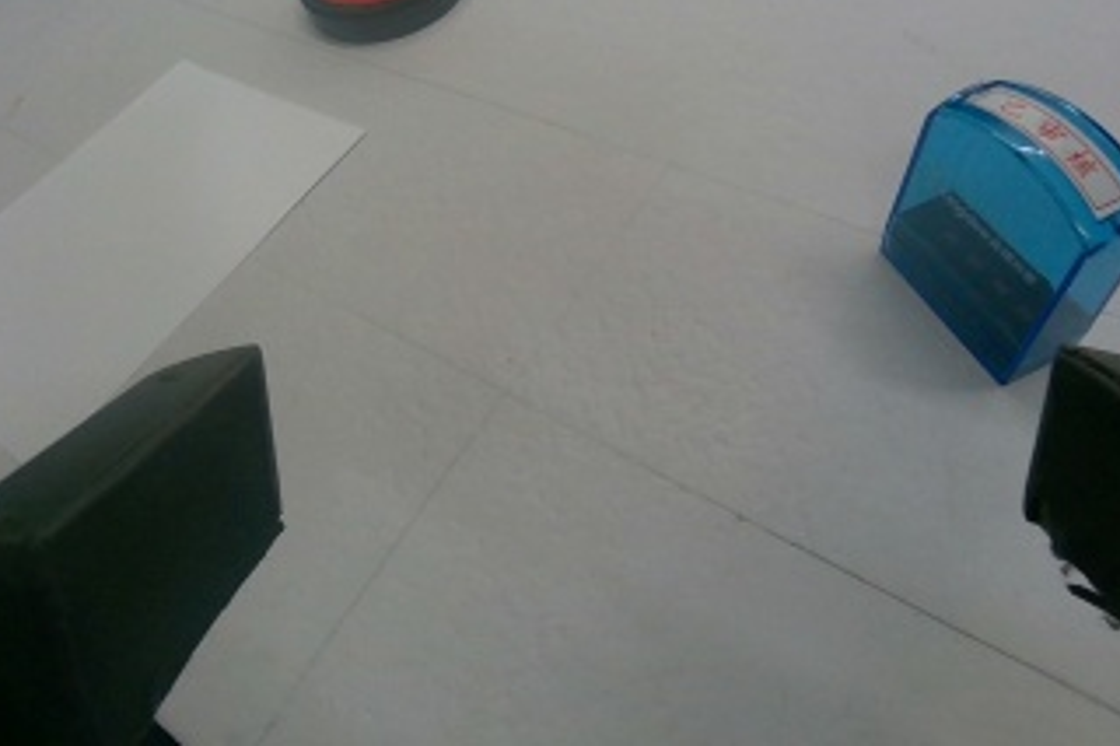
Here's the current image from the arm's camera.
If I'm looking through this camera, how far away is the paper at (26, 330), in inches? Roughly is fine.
The camera is 10 in from the paper at (26, 330).
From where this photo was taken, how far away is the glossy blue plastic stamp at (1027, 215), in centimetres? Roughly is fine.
Somewhere near 15 cm.
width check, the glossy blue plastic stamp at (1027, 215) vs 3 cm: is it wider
yep
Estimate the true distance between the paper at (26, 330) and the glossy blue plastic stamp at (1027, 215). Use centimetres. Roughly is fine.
Best guess: 29 cm.
